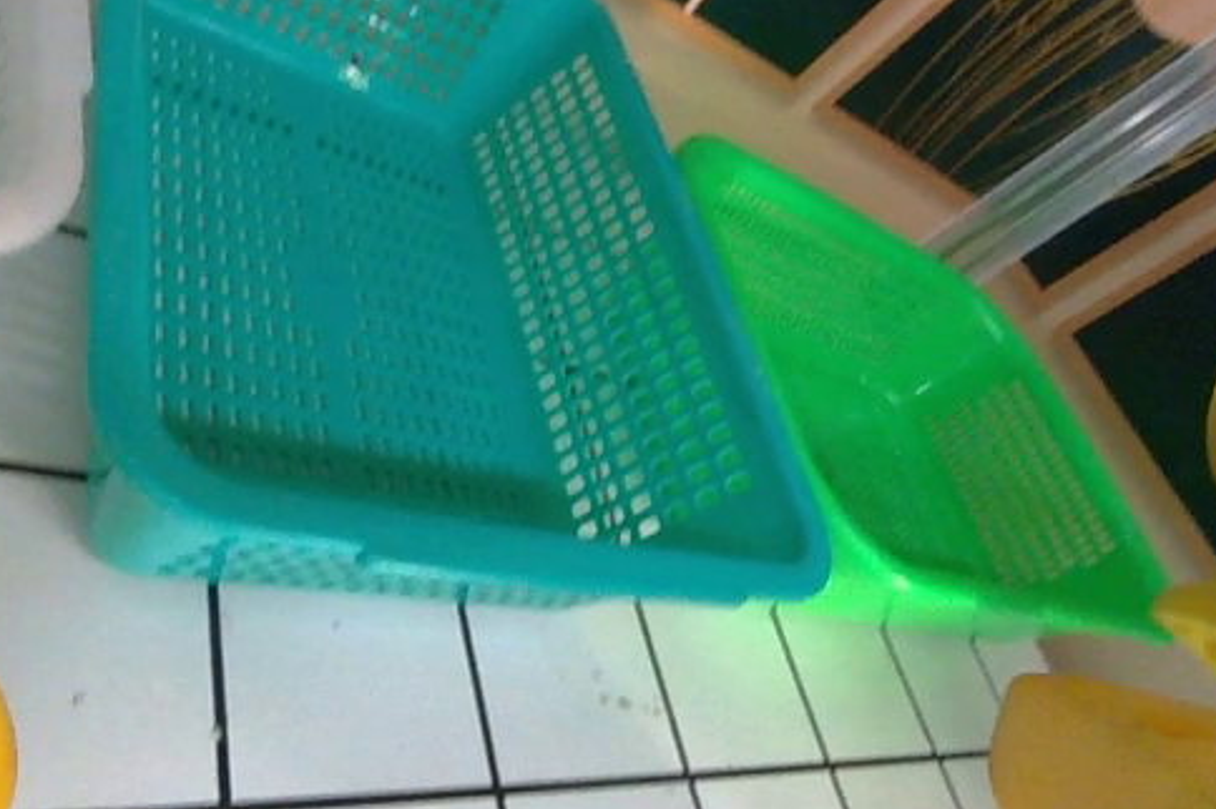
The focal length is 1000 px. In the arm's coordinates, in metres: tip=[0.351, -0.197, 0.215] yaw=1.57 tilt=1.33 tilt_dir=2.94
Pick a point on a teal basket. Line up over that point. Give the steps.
Teal basket: pixel (425, 352)
Going straight down, the gripper lands: below the image
Offset right in the image ≈ 0.110 m
Offset up in the image ≈ 0.270 m
Image right, in the arm's axes = (cos(yaw), sin(yaw)) = (cos(1.57), sin(1.57)) = (0.001, 1.000)
Image up, in the arm's axes = (-sin(yaw), cos(yaw)) = (-1.000, 0.001)
Move = offset right · image right + offset up · image up = 0.110 · (0.001, 1.000) + 0.270 · (-1.000, 0.001) = (-0.270, 0.110) m
New position = tip + move = (0.351, -0.197) + (-0.270, 0.110) = (0.081, -0.087) m
Distance to move = √((-0.270)² + 0.110²) = 0.292 m
Lined up before moving (within 0.02 m)? 0.292 ≥ 0.02, so no
